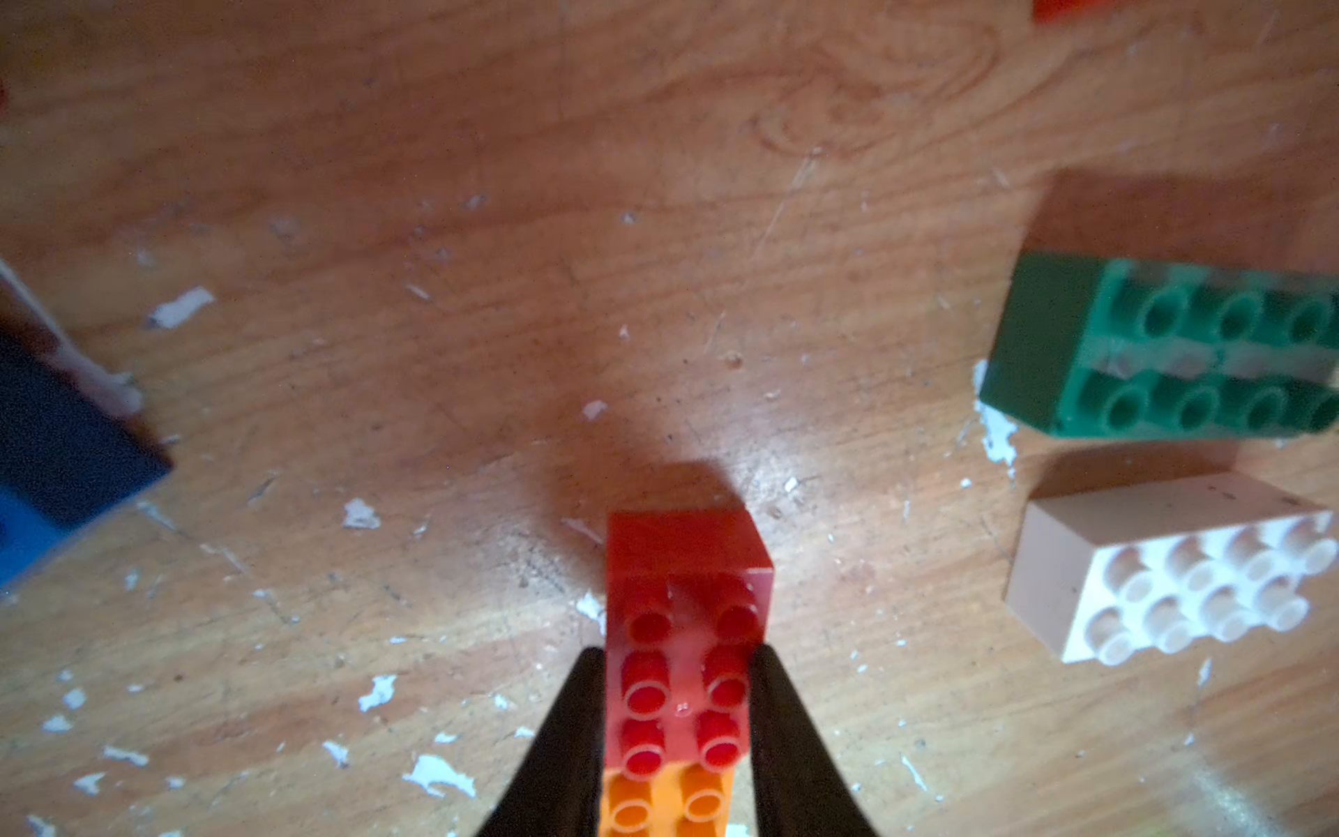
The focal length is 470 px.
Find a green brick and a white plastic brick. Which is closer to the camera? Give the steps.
Green brick: pixel (1137, 350), depth ~ 8.6 cm
White plastic brick: pixel (1160, 565), depth ~ 10.7 cm
Comparison: 8.6 < 10.7
Closer: green brick
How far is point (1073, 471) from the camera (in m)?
0.12
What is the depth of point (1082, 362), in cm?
8.5
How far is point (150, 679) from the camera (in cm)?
9.7
